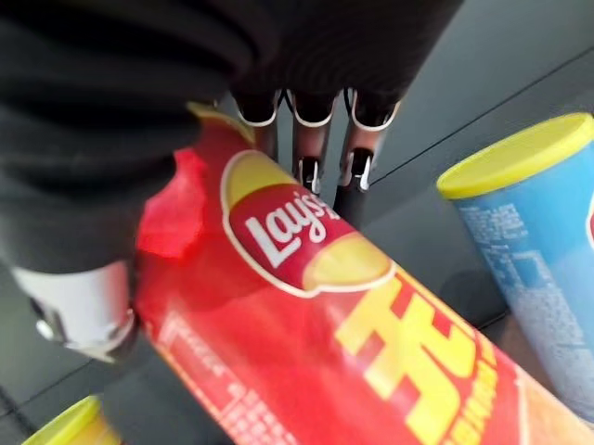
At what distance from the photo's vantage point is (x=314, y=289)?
0.080m

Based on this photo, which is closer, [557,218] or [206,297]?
[206,297]

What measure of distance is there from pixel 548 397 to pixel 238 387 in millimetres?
86

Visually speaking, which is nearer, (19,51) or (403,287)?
(19,51)

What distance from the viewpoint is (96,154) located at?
0.044 meters

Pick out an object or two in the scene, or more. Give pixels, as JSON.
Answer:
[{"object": "red can", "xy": [325, 315]}, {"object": "blue can", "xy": [529, 212]}]

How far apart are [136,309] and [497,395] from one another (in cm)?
10.1

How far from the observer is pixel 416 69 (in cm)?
7.2

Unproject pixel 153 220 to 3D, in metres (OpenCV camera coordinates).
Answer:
(-0.038, -0.005, 0.085)

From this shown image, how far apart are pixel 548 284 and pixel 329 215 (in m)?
0.104

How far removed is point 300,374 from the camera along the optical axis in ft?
0.242

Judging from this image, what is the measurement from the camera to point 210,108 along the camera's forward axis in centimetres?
10.4

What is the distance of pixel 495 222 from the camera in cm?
12.9

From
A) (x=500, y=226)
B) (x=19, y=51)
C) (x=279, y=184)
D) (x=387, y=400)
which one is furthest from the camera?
(x=500, y=226)

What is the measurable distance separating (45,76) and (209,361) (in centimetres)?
6.9

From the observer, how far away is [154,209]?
0.085 m

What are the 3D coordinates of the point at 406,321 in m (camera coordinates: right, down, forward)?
(0.034, 0.023, 0.080)

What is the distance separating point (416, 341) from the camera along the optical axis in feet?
0.255
